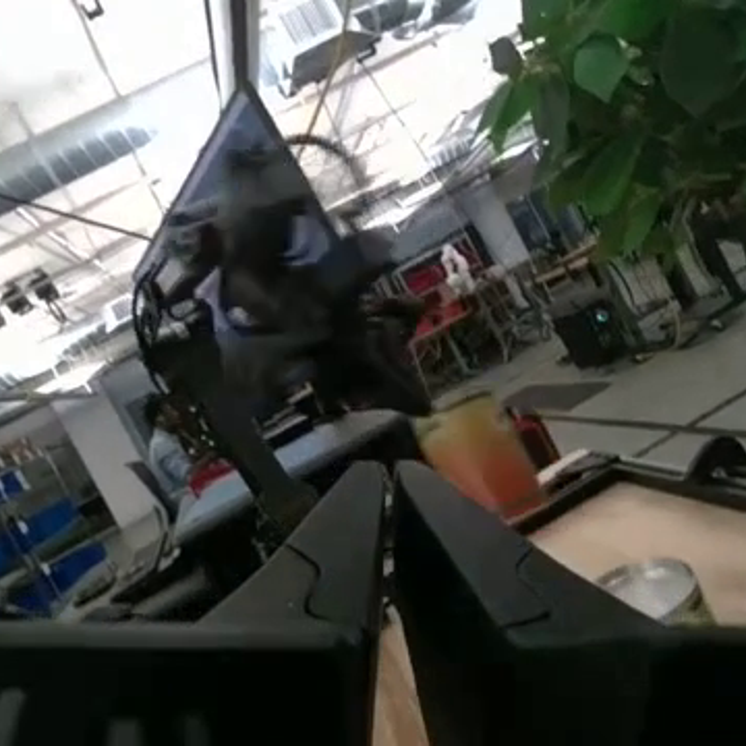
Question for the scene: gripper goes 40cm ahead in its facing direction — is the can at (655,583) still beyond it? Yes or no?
no
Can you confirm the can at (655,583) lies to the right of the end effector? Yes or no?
yes
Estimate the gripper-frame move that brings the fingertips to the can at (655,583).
right by 17.4cm, down by 18.2cm, forward by 21.2cm
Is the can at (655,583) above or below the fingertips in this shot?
below
